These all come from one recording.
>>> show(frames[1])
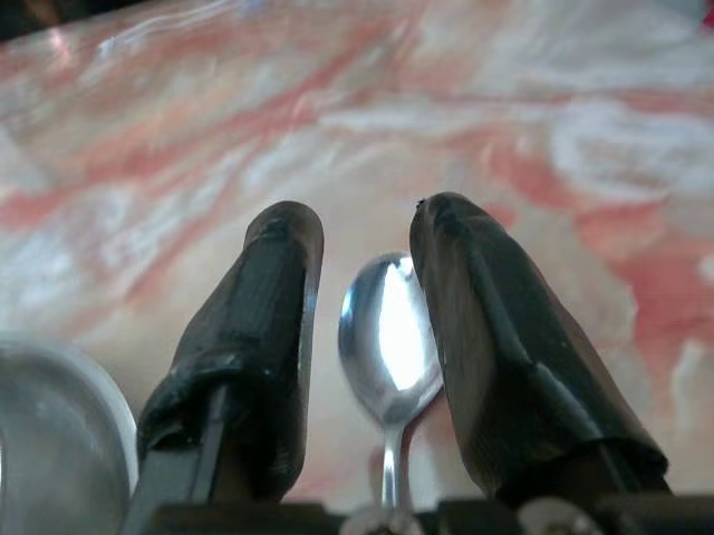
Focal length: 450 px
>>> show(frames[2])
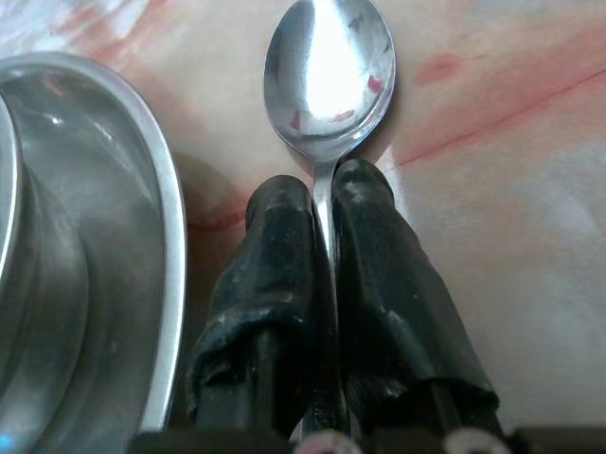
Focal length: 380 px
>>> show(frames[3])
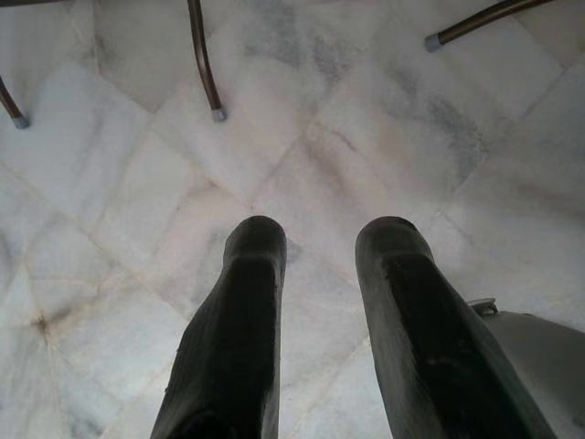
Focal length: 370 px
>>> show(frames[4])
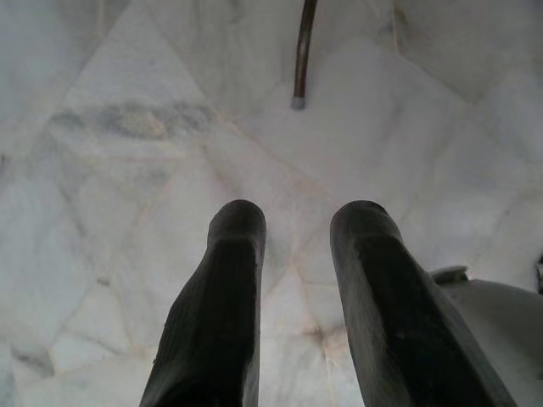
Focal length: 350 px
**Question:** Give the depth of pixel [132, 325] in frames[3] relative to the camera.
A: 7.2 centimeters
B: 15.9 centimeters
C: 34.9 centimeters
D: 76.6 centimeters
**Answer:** D

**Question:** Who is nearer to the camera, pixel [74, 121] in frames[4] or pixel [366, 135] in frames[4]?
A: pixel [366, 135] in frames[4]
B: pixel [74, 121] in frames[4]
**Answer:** A

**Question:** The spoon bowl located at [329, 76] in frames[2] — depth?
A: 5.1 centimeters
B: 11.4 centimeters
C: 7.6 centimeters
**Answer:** B

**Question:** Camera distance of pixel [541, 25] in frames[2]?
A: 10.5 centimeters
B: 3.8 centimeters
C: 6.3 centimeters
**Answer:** A

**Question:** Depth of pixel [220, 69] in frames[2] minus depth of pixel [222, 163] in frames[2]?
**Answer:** 2.2 centimeters

